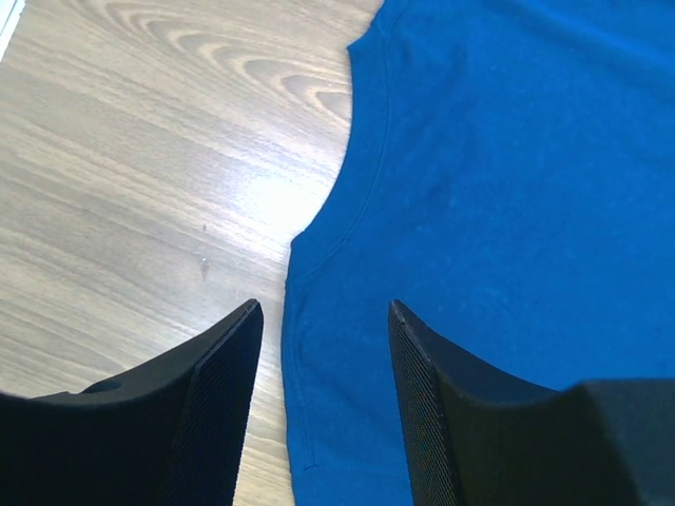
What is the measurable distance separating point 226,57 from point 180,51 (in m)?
0.03

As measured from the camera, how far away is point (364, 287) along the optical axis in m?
0.26

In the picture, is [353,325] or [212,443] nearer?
[212,443]

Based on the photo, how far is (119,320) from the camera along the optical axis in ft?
0.86

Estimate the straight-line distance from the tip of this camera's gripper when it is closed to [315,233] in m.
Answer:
0.12

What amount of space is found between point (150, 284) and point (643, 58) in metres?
0.35

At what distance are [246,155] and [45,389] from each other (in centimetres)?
19.8

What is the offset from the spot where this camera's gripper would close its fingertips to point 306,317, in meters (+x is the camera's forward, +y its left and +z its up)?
(0.114, 0.015, -0.019)

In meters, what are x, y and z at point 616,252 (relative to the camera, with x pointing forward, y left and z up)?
(0.262, -0.177, 0.004)

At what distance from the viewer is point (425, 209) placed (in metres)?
0.26

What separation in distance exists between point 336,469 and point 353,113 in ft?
0.75

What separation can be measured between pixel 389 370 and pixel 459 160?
0.461 ft

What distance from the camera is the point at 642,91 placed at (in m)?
0.26

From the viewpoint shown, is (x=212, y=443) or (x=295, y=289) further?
(x=295, y=289)

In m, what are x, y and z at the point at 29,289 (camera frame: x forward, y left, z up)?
(0.261, 0.199, -0.020)

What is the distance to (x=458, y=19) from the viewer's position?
0.858 feet

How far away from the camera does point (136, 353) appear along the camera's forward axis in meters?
0.26

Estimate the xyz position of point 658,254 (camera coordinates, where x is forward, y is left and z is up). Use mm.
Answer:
(262, -205, 2)

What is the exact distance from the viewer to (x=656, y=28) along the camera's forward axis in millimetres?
261

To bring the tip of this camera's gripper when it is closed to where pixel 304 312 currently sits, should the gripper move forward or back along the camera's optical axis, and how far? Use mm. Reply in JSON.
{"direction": "forward", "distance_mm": 114}

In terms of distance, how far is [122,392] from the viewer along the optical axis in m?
0.07

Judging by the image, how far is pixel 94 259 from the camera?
262 millimetres

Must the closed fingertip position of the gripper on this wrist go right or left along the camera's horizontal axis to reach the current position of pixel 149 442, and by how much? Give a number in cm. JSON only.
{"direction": "left", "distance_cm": 2.3}

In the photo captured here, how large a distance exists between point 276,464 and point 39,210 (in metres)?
0.22
